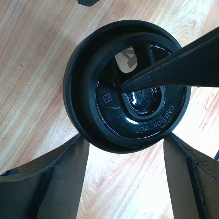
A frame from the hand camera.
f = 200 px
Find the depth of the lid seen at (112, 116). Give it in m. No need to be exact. 0.12
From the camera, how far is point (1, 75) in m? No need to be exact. 0.19
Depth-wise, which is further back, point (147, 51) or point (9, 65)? point (9, 65)
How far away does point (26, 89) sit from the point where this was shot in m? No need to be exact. 0.19
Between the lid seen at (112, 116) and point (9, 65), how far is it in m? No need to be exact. 0.12
